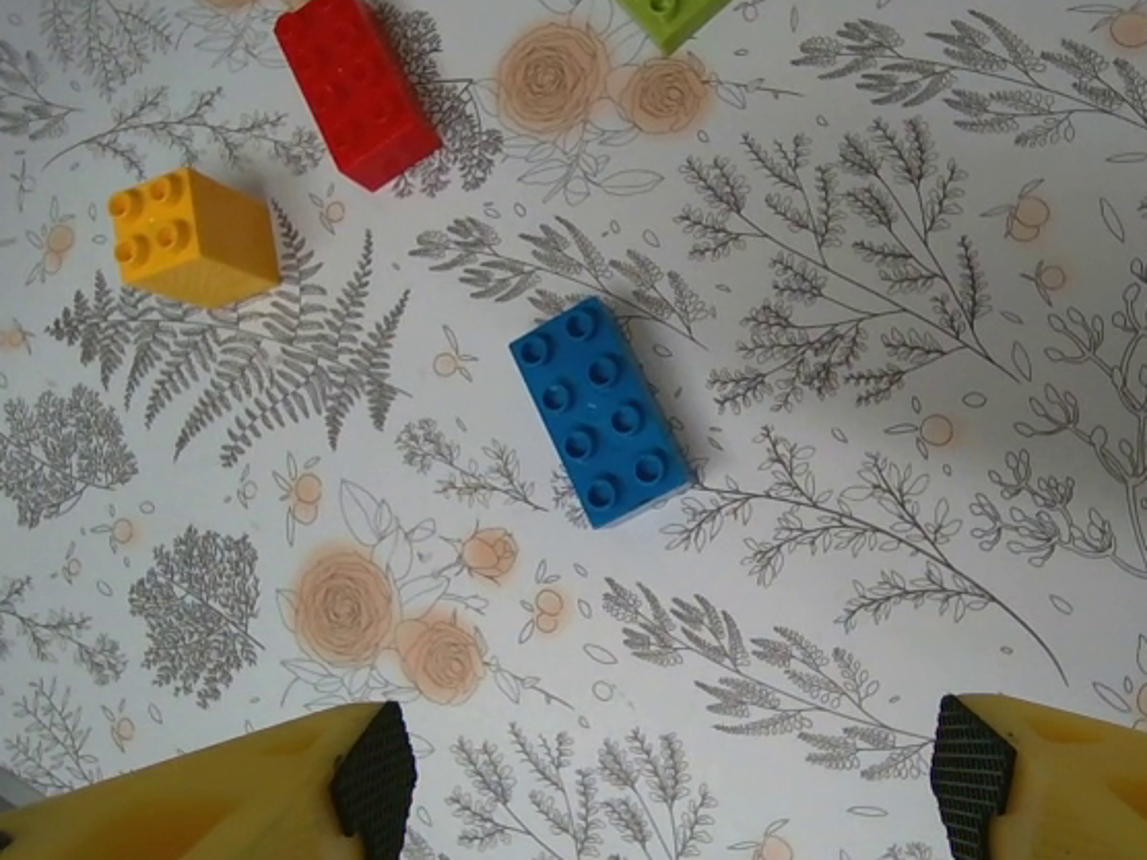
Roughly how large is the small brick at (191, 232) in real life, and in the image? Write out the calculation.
True span: about 4.9 cm
Endpoints: (181, 170), (204, 306)
Span in the image = sqrt((204 - 181)^2 + (306 - 170)^2) = 138 px
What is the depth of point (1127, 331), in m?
0.23
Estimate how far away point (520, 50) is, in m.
0.28
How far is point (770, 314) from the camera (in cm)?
25.0
